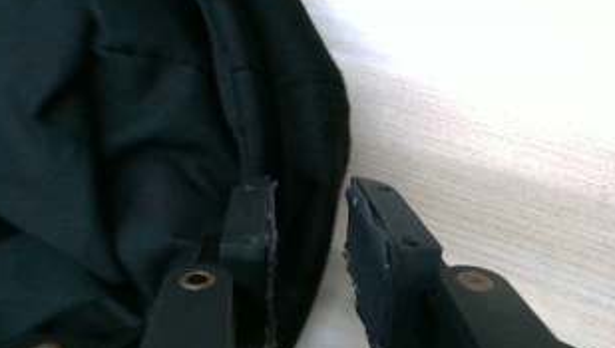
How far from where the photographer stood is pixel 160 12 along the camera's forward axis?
0.12m

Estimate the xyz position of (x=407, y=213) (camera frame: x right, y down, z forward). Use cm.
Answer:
(1.9, 0.8, 8.7)

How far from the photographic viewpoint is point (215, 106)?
12.7 cm

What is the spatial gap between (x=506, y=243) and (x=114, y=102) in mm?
131

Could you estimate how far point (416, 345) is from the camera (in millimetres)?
78

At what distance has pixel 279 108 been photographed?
10.6 centimetres

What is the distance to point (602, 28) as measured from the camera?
0.483ft

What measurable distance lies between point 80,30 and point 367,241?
0.09m

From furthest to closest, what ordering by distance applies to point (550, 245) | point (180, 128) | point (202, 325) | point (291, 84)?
point (550, 245) → point (180, 128) → point (291, 84) → point (202, 325)

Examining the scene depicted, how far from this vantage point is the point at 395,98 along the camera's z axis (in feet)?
0.52

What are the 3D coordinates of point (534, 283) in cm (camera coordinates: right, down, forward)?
(7.3, 3.6, 14.5)

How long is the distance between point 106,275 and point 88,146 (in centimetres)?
3.8

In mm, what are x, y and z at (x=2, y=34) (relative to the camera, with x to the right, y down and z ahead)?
(-87, -40, 117)

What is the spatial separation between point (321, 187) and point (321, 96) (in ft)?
0.07

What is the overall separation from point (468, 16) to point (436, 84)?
0.083ft

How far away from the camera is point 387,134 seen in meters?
0.16

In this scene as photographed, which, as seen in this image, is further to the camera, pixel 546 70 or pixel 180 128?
pixel 546 70

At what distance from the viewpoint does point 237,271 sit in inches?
2.90

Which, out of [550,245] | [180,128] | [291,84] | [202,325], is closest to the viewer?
[202,325]

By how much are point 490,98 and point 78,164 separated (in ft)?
0.43

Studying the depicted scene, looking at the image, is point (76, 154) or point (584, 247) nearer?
point (76, 154)

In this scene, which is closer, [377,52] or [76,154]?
[76,154]

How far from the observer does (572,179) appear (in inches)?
5.73
